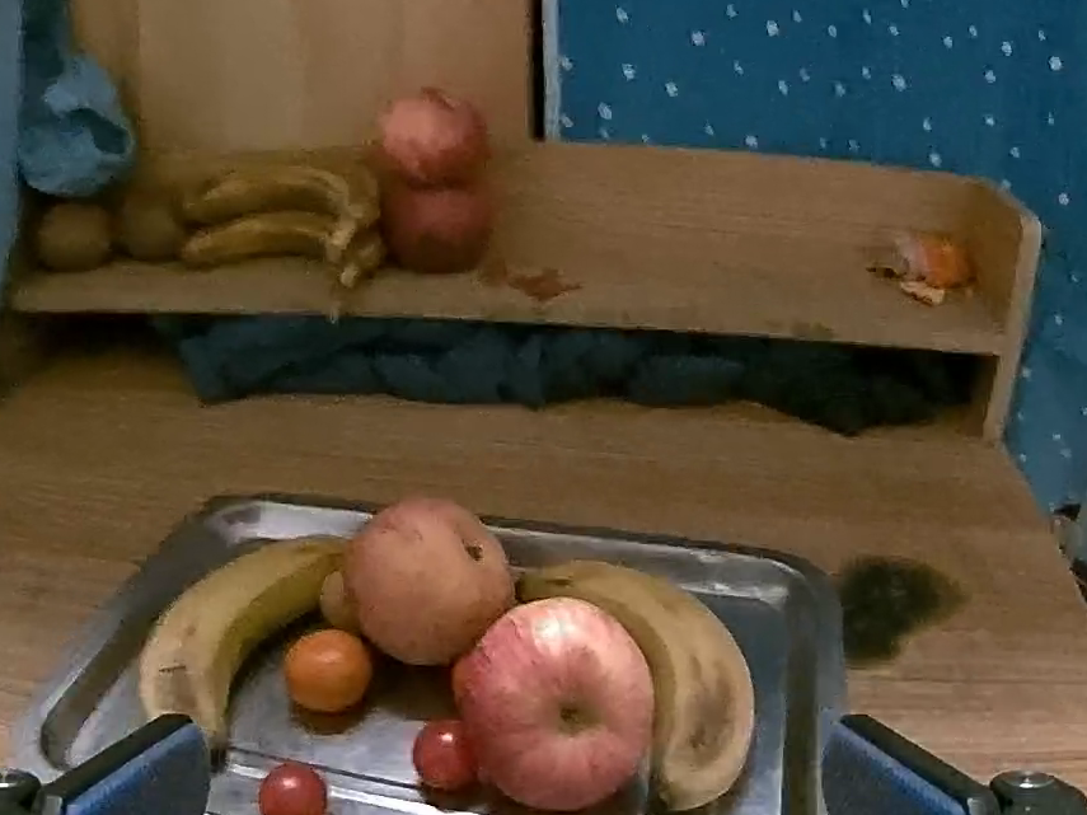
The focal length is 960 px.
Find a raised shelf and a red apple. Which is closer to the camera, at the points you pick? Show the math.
Raised shelf: pixel (697, 281), depth ≈ 56.0 cm
Red apple: pixel (563, 701), depth ≈ 29.0 cm
Compare the depths: 29.0 < 56.0
Closer: red apple
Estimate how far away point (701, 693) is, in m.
0.318
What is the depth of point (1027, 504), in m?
0.464
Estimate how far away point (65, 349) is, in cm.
66.4
